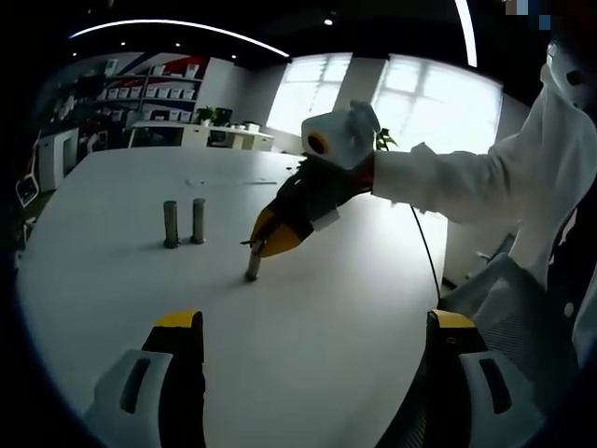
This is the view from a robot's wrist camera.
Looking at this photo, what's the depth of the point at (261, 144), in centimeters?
About 311.7 cm.
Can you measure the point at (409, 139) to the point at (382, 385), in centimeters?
About 269.9 cm.
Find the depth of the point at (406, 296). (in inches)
About 12.0 in.
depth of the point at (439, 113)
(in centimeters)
About 180.3 cm.
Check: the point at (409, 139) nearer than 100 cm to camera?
No.
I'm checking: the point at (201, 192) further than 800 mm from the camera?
No.
